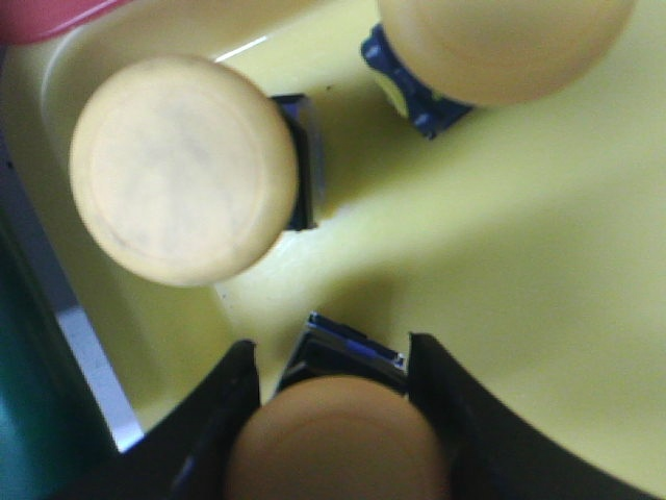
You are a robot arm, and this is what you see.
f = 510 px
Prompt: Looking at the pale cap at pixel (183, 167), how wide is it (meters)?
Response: Something like 0.039 m.

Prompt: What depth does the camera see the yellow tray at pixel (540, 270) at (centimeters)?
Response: 15.8 cm from the camera.

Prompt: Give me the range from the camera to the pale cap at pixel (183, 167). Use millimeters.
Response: Somewhere near 84 mm.

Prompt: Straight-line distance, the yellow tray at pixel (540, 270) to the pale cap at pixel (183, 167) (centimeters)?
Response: ~11.7 cm

